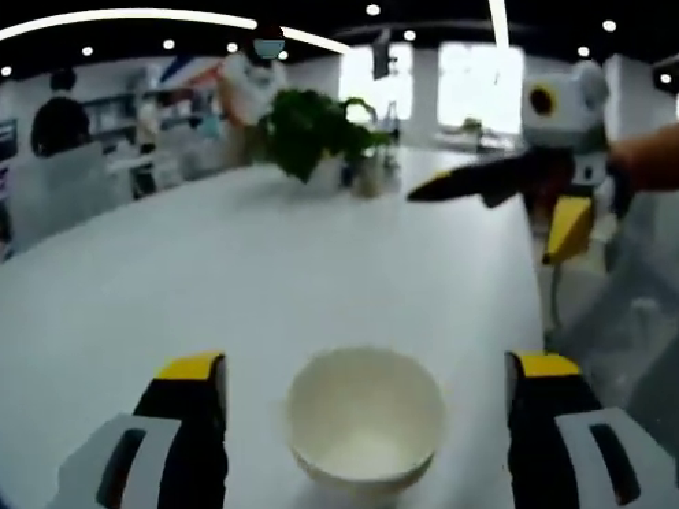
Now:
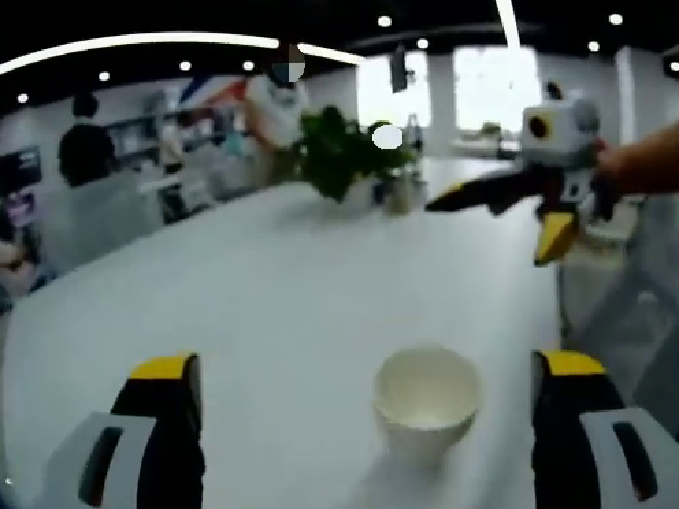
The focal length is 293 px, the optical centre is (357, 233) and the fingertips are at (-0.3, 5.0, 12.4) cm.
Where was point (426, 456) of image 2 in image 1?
[365, 500]
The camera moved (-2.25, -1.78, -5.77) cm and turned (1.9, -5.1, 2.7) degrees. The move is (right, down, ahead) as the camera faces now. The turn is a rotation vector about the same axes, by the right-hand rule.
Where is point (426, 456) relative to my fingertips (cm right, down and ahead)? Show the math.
Match in image 1: (365, 500)
Lens distortion: too large to triangulate
Estimated depth ≈ 16.0 cm
Right of the camera ≈ 4.9 cm
Down from the camera ≈ 16.0 cm
From the fingertips = (right, down, depth) - fingertips = (4.9, 16.0, 16.0) - (-0.3, 5.0, 12.4) = (5.2, 11.0, 3.6) cm
Is that point where the fingertips would close? no
